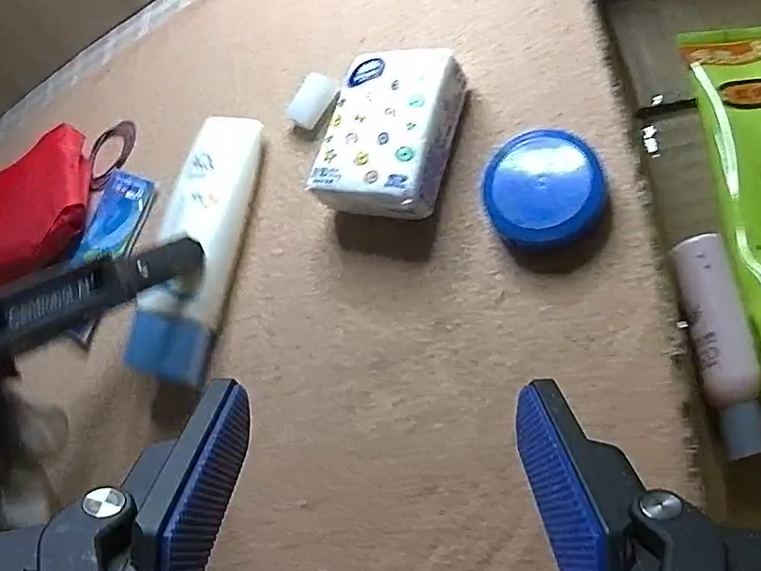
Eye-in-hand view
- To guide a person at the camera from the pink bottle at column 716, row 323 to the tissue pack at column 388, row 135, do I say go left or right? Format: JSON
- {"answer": "left"}
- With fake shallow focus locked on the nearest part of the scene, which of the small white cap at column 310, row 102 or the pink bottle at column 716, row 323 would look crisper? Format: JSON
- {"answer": "the pink bottle"}
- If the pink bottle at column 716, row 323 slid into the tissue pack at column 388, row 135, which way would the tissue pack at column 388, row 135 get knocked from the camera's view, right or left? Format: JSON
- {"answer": "left"}
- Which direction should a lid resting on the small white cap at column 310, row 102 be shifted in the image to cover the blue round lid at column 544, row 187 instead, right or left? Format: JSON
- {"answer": "right"}
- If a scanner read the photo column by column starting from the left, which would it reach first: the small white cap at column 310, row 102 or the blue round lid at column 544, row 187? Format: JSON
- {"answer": "the small white cap"}
